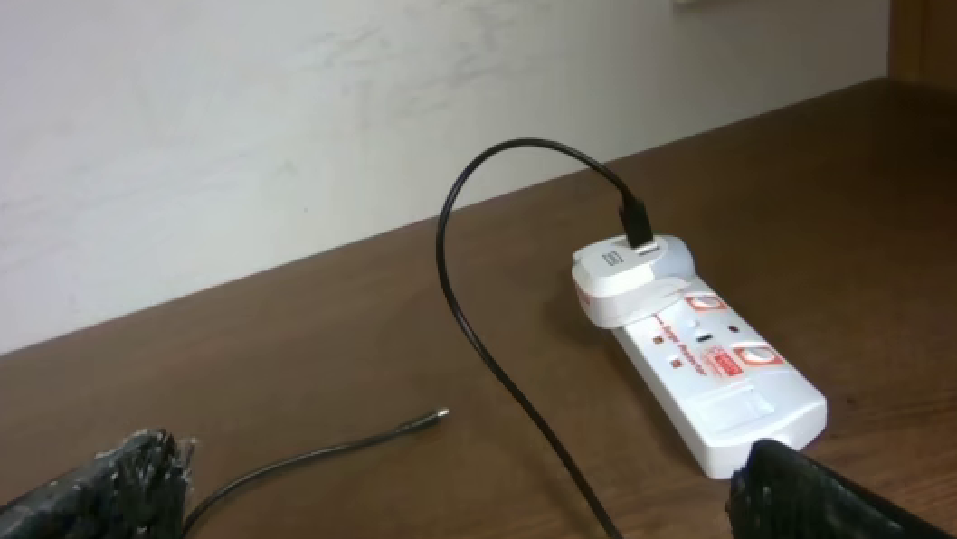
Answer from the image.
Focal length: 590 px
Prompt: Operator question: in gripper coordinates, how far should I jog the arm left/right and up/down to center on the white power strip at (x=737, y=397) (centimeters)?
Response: right 13.2 centimeters and down 11.3 centimeters

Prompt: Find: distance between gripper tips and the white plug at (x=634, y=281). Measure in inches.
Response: approx. 10.6 inches

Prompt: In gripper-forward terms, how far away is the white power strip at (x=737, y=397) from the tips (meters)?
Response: approx. 0.160 meters

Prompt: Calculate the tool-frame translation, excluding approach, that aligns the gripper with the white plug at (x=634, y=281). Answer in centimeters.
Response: right 9.7 centimeters and down 8.9 centimeters

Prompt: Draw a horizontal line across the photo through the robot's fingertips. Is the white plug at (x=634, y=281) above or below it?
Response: above

